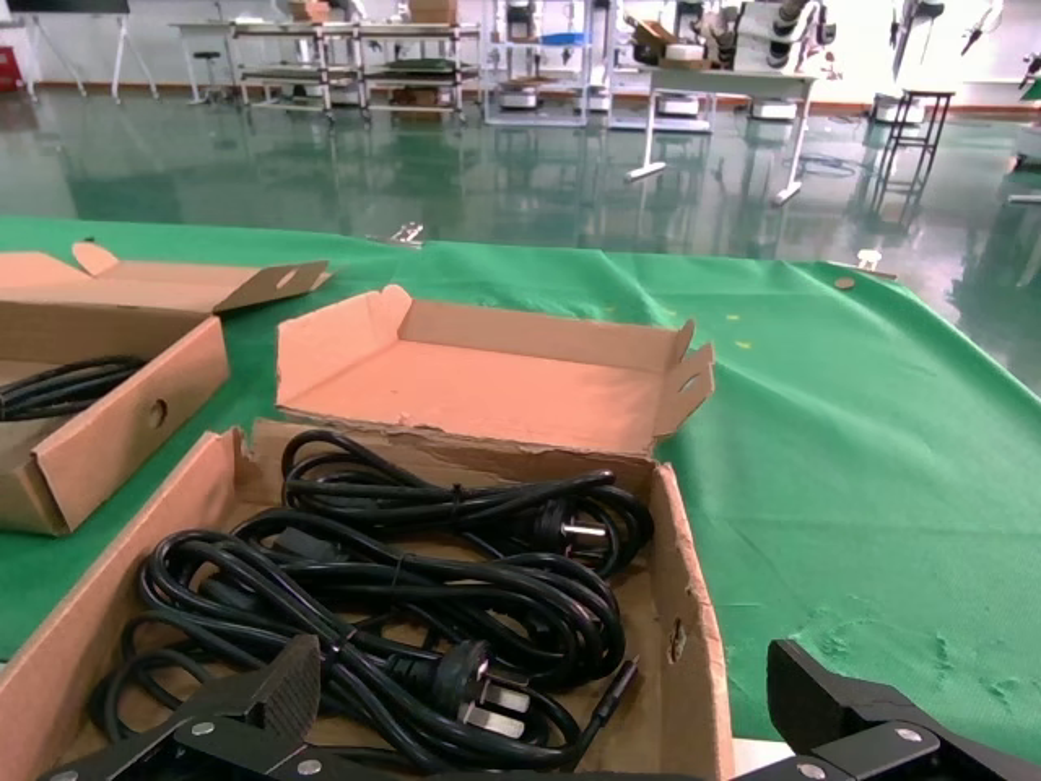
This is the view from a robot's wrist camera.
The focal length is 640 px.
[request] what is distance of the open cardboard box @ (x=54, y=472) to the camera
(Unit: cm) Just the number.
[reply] 32.5
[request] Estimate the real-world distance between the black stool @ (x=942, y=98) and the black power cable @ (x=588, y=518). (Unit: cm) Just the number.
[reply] 472.2
